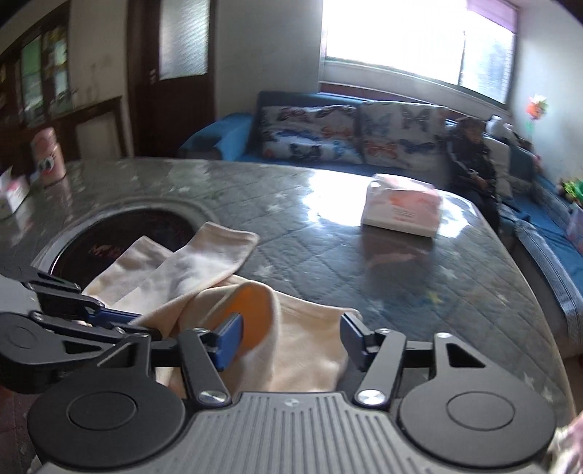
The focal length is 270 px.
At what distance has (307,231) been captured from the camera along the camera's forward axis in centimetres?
36.7

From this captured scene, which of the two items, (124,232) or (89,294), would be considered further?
(124,232)

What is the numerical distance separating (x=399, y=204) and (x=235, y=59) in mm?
1861

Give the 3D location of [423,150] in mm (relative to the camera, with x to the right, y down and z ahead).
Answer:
(858, -671, 1532)

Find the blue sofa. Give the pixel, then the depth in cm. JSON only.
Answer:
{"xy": [233, 145], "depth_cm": 130.5}

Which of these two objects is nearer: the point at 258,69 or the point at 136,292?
the point at 136,292

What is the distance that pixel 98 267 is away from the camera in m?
0.289

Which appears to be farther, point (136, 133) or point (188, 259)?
point (136, 133)

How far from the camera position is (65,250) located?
30.5 centimetres

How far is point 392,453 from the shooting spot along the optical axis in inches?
1.51

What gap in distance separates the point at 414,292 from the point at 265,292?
19.7 centimetres

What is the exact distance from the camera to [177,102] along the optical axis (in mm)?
1899

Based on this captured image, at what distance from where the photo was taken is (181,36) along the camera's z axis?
5.460 ft

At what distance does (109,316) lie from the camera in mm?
164

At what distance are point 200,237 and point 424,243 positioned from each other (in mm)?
311

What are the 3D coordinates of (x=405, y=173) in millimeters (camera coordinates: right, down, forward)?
(702, -493, 1529)

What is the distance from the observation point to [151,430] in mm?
42

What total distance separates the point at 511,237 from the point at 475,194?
1.166 ft
